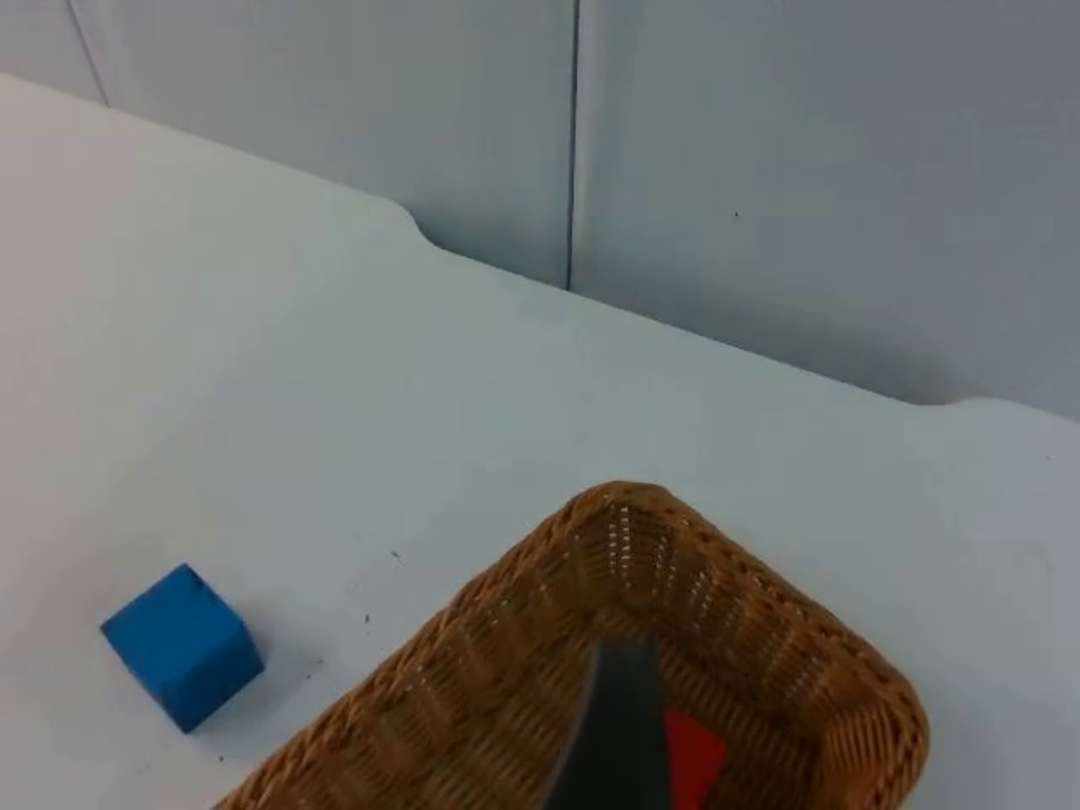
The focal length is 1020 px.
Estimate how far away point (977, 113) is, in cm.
51.4
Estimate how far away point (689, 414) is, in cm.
63.1
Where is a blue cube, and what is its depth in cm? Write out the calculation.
Position in the image: (183, 645)
Edge pixels: (142, 594), (230, 697)
Span in the image = √((230 − 142)² + (697 − 594)²) = 135 px
Actual span ≈ 6.6 cm
Depth = focal length × actual span ÷ span in the image = 1020 × 6.6 ÷ 135 = 49.9 cm
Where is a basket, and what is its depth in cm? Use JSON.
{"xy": [743, 583], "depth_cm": 48.6}
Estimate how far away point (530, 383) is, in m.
0.647
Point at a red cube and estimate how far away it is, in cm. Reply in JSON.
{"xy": [692, 750], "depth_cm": 43.8}
